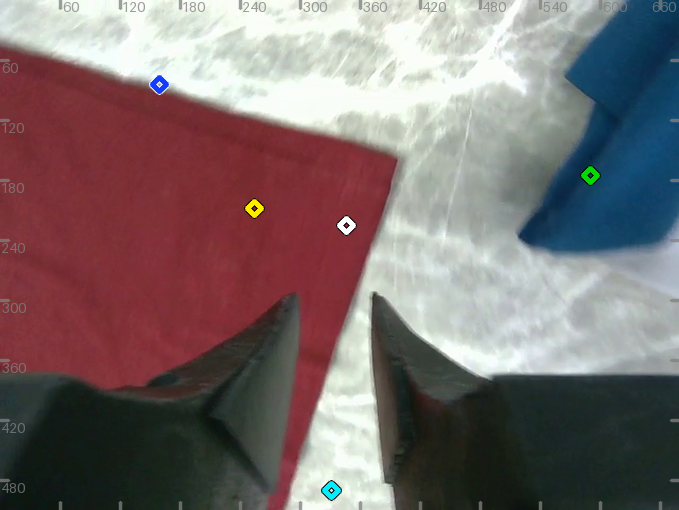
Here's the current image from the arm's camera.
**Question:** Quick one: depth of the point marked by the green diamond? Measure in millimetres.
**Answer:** 135mm

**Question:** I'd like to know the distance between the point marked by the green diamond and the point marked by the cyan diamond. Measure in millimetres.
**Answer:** 293mm

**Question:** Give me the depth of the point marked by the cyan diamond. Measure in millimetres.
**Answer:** 320mm

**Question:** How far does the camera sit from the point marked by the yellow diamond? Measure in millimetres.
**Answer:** 196mm

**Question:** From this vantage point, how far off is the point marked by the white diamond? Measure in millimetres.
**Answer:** 195mm

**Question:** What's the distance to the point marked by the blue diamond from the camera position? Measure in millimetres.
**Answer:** 171mm

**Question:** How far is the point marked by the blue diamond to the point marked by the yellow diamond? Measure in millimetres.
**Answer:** 64mm

